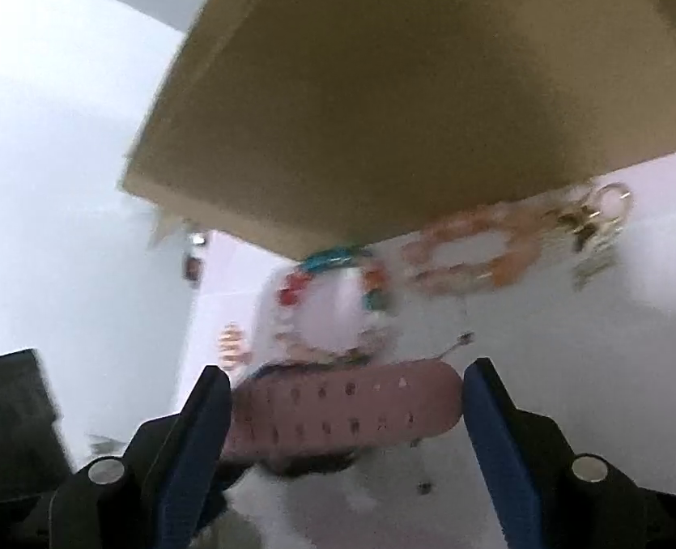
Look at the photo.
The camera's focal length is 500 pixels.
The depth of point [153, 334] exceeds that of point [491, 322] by 58 inches.
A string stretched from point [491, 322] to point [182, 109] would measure 5 inches.
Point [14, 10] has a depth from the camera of 43 inches.
